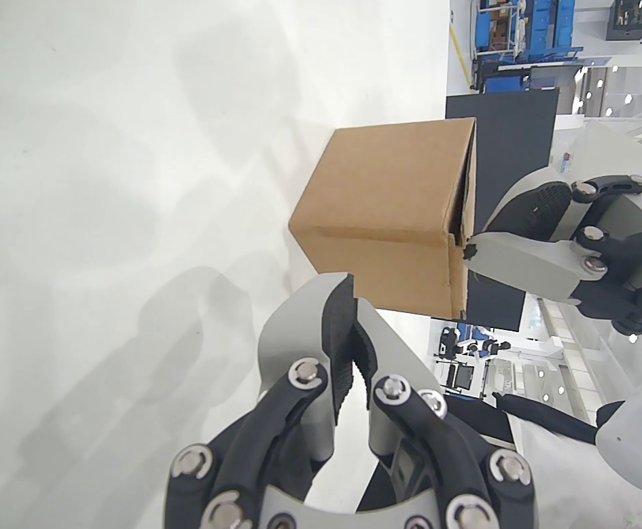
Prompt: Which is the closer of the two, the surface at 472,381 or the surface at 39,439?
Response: The nearer to the camera, of the surface at 472,381 and the surface at 39,439, is the surface at 39,439.

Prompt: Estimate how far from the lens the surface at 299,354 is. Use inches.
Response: The estimated depth of the surface at 299,354 from the camera is 3.4 inches.

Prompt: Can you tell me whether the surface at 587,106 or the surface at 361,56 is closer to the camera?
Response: The surface at 587,106 and the surface at 361,56 differ in depth, and the closer of them is the surface at 361,56.

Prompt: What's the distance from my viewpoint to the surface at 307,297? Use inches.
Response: The camera is separated from the surface at 307,297 by 3.7 inches.

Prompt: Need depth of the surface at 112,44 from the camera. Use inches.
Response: The camera's distance to the surface at 112,44 comes out to 3.8 inches.

